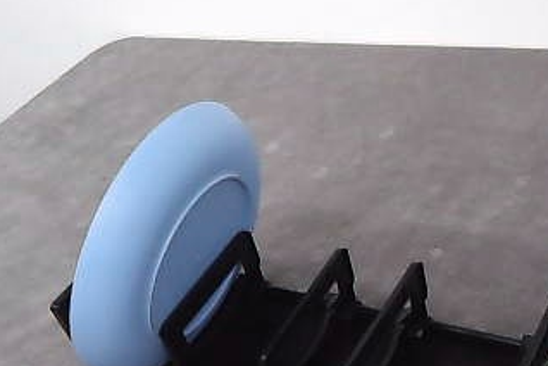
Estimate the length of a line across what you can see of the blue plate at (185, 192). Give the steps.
Real span: about 18.4 cm
Edges: (81, 360), (238, 119)
Span in pixels = sqrt((238 - 81)^2 + (360 - 119)^2) = 288 px
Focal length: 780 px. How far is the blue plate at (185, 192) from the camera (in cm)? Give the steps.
Distance = focal length * real span / span in pixels = 780 * 18.4 / 288 = 49.8 cm
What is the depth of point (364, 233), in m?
0.636
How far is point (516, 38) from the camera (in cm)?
77.0
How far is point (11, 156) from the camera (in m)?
0.932
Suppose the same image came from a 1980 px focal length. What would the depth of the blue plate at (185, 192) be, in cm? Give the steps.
Distance = focal length * real span / span in pixels = 1980 * 18.4 / 288 = 126.5 cm
